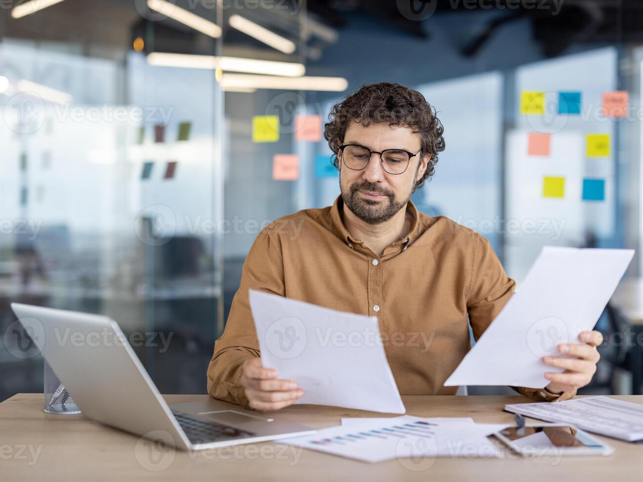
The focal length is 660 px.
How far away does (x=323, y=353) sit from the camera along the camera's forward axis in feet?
3.80

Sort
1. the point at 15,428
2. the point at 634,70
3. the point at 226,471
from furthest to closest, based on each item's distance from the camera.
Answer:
the point at 634,70 > the point at 15,428 > the point at 226,471

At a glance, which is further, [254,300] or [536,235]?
[536,235]

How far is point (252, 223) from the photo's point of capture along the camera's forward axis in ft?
12.1

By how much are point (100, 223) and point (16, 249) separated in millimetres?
444

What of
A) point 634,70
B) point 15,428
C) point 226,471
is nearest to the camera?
point 226,471

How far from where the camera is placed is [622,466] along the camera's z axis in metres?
1.01

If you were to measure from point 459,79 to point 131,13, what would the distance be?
183cm

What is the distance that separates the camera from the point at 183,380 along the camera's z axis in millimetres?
3637

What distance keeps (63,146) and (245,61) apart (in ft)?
3.53

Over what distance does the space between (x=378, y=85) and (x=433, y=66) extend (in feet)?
6.18

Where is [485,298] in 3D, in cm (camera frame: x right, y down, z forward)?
(44, 16, 180)

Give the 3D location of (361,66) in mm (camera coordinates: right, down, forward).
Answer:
(229, -990, 3770)

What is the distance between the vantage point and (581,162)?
3.55 m

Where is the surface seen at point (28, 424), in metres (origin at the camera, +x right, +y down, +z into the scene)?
(-0.56, 0.35, 1.26)

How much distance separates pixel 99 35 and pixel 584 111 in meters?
2.64

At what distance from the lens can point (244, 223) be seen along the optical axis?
3.66 m

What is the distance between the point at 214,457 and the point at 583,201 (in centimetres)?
302

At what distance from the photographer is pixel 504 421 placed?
128 cm

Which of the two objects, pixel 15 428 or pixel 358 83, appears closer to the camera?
pixel 15 428

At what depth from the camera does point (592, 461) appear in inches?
40.8

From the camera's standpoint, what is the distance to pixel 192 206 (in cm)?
360
